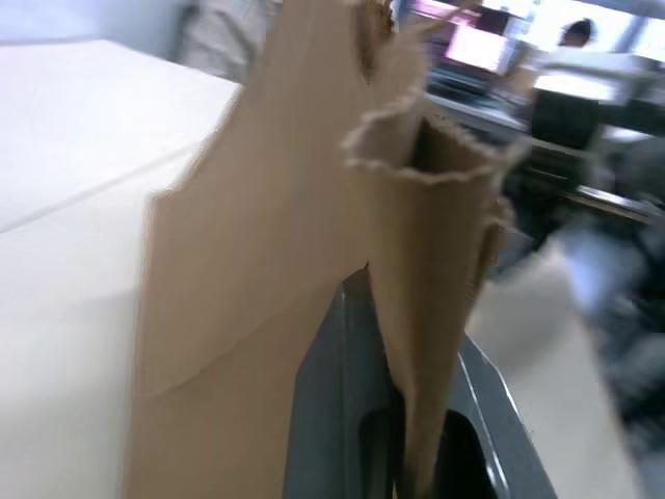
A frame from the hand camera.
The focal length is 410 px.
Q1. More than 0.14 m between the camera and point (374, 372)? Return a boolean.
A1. False

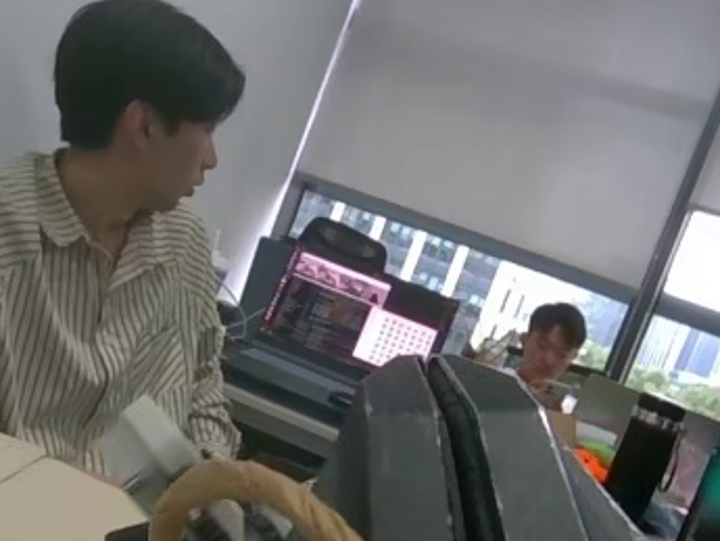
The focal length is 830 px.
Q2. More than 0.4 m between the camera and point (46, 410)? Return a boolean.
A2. True

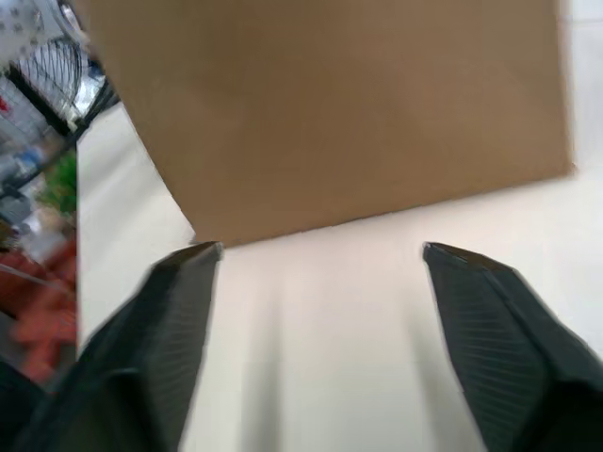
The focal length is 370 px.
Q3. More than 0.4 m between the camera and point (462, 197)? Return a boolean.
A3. False

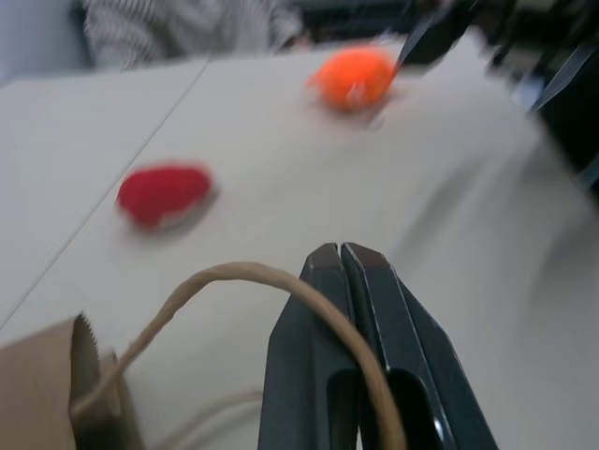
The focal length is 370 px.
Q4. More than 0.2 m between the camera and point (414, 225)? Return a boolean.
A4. True

